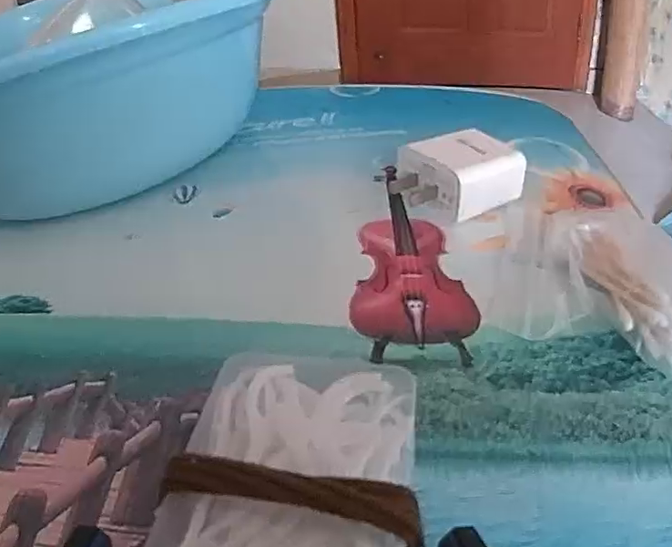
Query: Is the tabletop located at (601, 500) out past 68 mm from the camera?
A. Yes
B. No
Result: A
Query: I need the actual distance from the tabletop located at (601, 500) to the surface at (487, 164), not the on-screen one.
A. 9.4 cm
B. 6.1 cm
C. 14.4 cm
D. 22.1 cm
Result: C
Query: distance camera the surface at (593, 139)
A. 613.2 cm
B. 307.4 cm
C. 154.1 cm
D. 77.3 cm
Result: C
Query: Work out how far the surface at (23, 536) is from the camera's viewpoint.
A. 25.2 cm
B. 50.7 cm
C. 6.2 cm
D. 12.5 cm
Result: D
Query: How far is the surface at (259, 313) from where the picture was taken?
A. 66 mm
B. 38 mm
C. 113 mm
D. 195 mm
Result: D
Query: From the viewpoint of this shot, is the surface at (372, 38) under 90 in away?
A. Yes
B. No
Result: A
